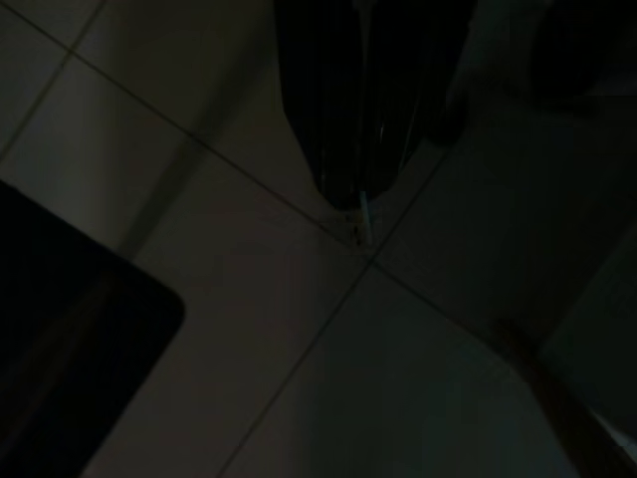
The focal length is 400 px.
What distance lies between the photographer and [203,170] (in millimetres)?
690

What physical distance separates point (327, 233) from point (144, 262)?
0.329 m

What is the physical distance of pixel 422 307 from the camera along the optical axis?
67.8 cm

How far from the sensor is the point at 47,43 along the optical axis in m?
0.719

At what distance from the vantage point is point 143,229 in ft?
2.226

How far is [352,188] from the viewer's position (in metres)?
0.093

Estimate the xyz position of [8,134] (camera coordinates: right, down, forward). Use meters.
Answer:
(-0.550, -0.176, 0.712)

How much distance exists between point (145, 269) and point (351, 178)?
679 millimetres

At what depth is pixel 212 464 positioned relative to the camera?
2.262 feet

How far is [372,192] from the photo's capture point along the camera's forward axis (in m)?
0.095

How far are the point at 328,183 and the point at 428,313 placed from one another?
63.0 centimetres

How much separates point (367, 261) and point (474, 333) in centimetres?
21.2

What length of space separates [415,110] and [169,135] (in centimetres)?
69.7

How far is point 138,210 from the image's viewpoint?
68.9 centimetres

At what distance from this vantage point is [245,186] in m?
0.712

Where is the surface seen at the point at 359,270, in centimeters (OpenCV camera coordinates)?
(7.0, 6.1, 68.8)

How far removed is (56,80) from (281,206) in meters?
0.470

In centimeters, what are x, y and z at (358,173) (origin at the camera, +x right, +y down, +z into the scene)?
(0.9, -1.3, 8.9)
